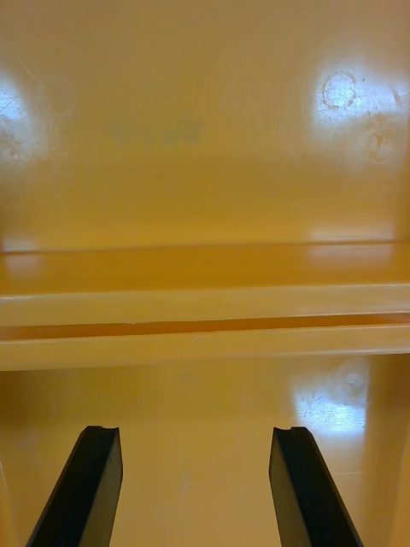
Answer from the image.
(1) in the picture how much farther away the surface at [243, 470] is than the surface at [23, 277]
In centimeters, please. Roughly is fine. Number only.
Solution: 9
